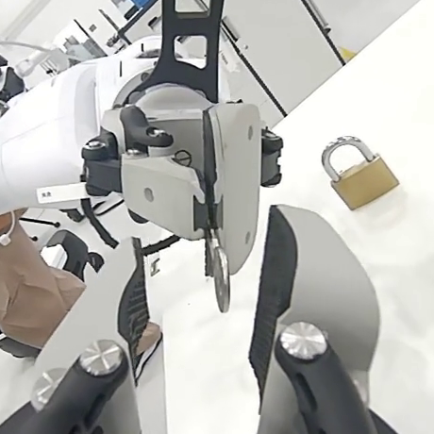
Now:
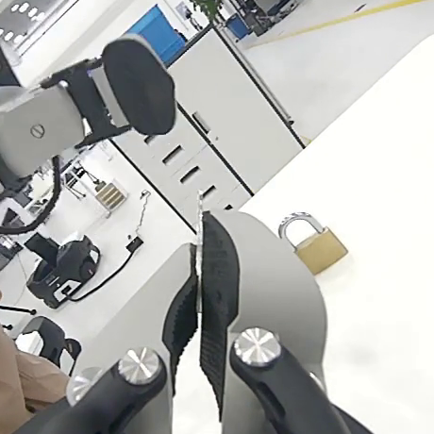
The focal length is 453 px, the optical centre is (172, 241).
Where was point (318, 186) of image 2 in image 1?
[364, 107]
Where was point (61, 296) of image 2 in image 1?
[83, 210]
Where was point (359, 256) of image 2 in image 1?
[412, 188]
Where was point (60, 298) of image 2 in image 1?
[83, 212]
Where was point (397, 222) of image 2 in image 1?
out of view
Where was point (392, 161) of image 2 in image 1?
out of view
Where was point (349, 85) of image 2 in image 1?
out of view
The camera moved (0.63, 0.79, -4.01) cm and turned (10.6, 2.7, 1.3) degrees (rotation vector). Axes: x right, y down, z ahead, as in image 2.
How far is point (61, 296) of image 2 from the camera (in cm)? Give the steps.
Same point in image 1: (83, 210)
Lens distortion: small
With the camera's turn undone = (83, 210) rotated by (-10.6, -2.7, -1.3) degrees = (60, 297)
Disparity in x = 60 - 61 = -1 px, too small to triangulate
Estimated depth ≈ 354.3 cm
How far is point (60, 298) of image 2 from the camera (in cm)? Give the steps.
Same point in image 1: (83, 212)
Lens distortion: small
With the camera's turn undone = (83, 212) rotated by (-10.6, -2.7, -1.3) degrees = (60, 299)
Disparity in y = 299 - 298 = 1 px, too small to triangulate
Estimated depth ≈ 354.1 cm
